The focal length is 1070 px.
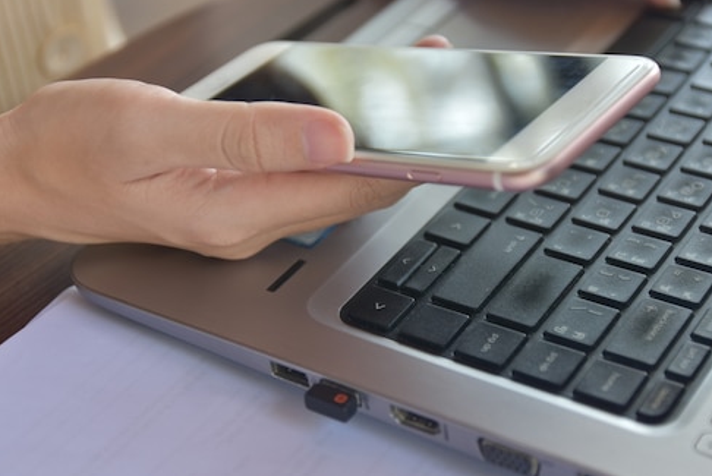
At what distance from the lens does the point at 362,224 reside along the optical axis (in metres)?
0.50

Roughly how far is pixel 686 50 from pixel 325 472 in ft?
1.08

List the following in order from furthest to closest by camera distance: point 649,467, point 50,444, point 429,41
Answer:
point 429,41 > point 50,444 > point 649,467

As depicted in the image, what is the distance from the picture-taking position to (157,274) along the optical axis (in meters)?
0.49

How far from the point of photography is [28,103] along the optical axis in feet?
1.68

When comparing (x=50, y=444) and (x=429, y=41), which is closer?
(x=50, y=444)

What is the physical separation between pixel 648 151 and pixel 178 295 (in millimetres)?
235

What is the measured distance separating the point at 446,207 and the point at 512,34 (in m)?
0.19

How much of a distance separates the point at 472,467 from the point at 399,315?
68 mm

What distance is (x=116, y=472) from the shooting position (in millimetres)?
420

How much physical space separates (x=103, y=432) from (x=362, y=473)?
109 millimetres

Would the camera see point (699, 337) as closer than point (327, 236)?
Yes

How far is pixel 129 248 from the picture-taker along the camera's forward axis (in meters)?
0.51

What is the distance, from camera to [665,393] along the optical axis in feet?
1.26

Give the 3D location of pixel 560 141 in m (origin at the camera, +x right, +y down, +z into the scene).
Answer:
(0.07, -0.04, 0.39)

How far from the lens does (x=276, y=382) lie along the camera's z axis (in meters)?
0.46

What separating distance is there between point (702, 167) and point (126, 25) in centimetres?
118

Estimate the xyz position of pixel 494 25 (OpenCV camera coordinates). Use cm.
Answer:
(8, -13, 65)

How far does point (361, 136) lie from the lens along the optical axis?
1.45ft

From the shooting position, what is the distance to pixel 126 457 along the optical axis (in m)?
0.43

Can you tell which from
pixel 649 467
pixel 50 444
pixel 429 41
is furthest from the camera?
pixel 429 41

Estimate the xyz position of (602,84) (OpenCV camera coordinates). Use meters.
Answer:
(0.10, -0.06, 0.42)
